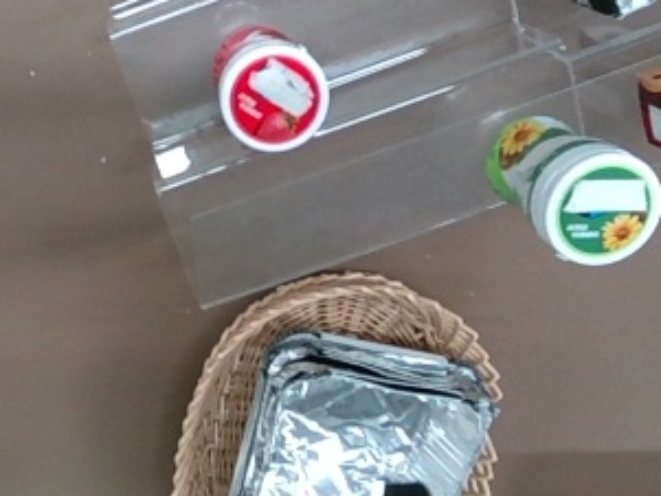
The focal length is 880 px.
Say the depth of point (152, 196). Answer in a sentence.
It's 60.5 centimetres away.

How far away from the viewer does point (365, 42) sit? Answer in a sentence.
I'd say 58.7 centimetres.

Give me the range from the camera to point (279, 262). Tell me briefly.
Looks like 53.0 centimetres.

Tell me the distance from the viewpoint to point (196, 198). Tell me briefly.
58.4 centimetres.

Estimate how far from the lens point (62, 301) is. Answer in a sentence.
The depth is 61.6 centimetres.

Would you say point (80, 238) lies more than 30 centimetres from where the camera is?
Yes.

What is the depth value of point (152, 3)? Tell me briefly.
Roughly 54.6 centimetres from the viewpoint.

